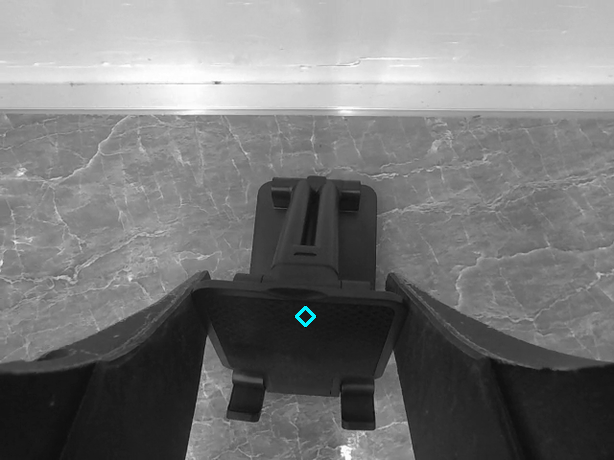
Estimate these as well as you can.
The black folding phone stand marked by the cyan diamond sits 0.9 in from the gripper's fingertips.
